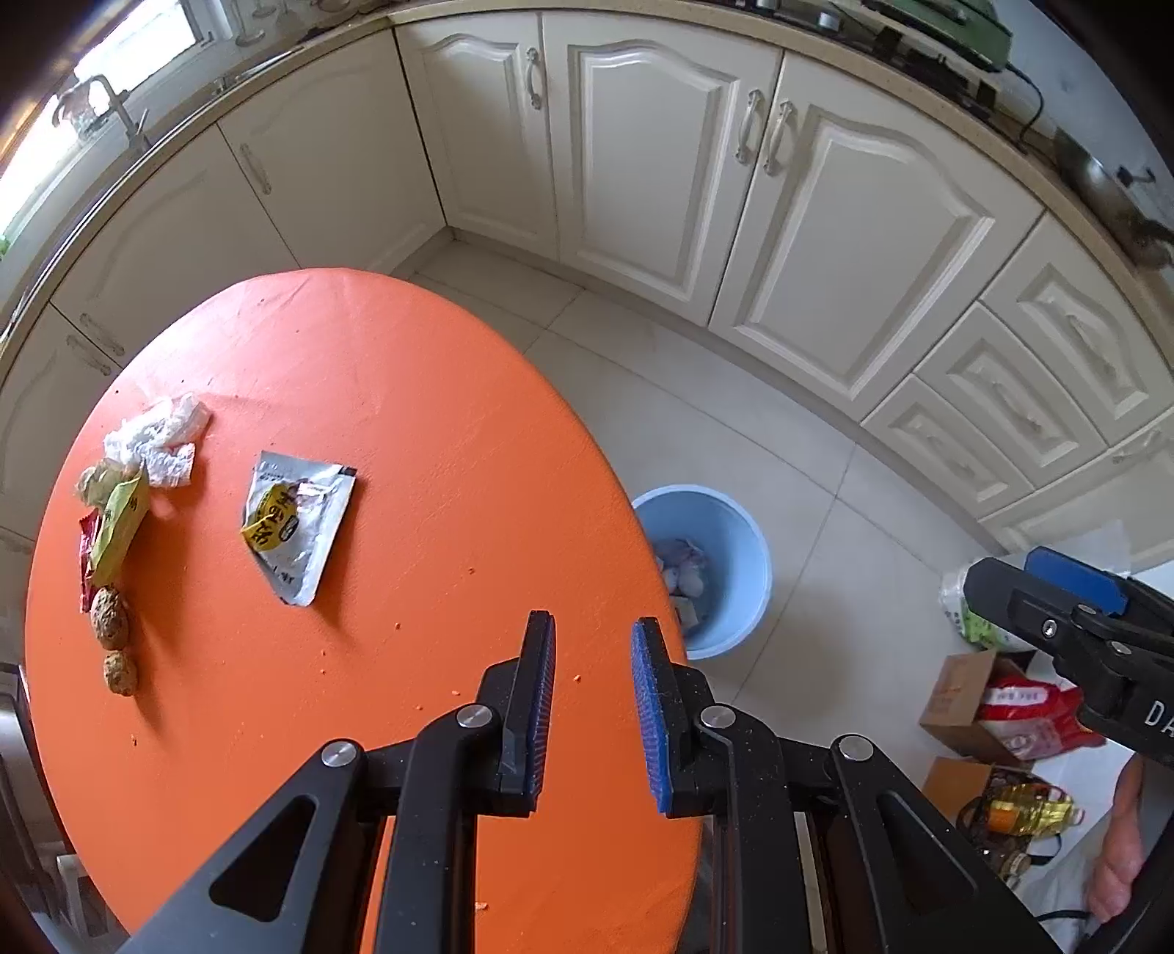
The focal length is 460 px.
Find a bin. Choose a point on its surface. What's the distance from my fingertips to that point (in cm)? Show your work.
Where the fingertips would meet: pixel (587, 631), depth ≈ 13.1 cm
Bin: pixel (723, 543), depth ≈ 71.0 cm
Forward = object depth − fingertip depth = 71.0 − 13.1 = 57.9 cm
Right of the fingertips ≈ 21.8 cm
Down from the fingertips ≈ 1.3 cm
Distance = √(forward² + right² + down²) = √(57.9² + 21.8² + 1.3²) = 61.9 cm
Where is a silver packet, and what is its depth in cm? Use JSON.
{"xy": [298, 525], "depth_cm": 15.6}
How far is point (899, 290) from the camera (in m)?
0.531
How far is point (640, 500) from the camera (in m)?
0.621
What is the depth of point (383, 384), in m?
0.181
